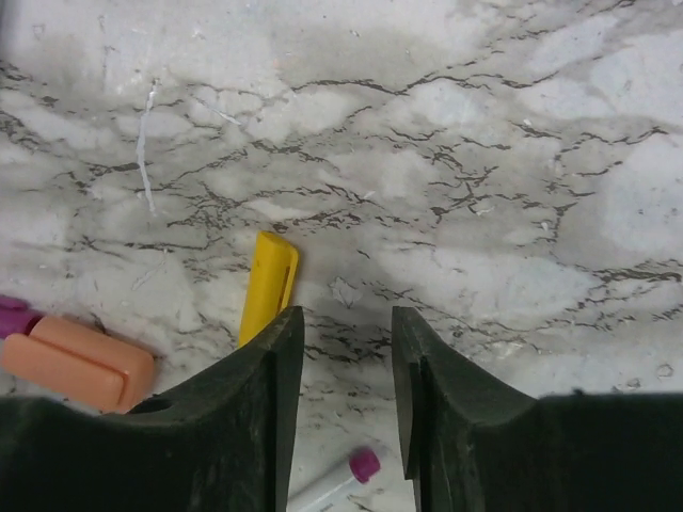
<question>What's the distance to the orange-pink cap at (75, 363) from the camera position? [cm]</question>
<answer>about 15.7 cm</answer>
<question>Distance of the surface at (440, 354) relative to the purple-ended pen at (363, 465)? [cm]</question>
<answer>about 9.0 cm</answer>
<question>does the purple-ended pen at (363, 465) exceed 22 cm in distance from the camera</question>
<answer>no</answer>
<question>The orange-pink cap at (75, 363) is how far from the yellow cap at (267, 286)? [cm]</question>
<answer>about 6.8 cm</answer>
<question>What's the distance from my viewpoint to the surface at (440, 354)? [cm]</question>
<answer>about 9.9 cm</answer>
<question>So how far is the surface at (160, 312) from the surface at (355, 485)? [cm]</question>
<answer>about 9.7 cm</answer>
<question>Ranking the surface at (288, 340) and the surface at (160, 312) by distance from the camera, which comes out farther?</question>
<answer>the surface at (160, 312)</answer>
